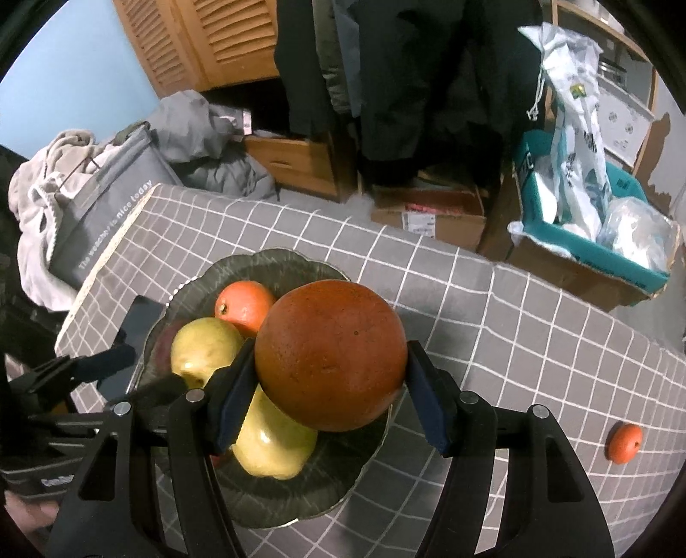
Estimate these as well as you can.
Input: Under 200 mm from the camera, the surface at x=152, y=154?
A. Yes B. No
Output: B.
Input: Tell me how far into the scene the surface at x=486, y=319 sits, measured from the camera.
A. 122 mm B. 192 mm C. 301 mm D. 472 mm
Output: B.
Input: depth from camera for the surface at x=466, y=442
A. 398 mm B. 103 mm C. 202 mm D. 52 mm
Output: D.
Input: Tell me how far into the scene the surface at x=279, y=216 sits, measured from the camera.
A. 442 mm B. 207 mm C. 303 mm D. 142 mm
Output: C.
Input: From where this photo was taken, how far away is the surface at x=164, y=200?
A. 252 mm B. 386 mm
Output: B.
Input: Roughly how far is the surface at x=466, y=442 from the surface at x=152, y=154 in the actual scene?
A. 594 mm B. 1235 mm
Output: A.
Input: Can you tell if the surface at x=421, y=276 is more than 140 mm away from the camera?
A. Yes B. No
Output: A.
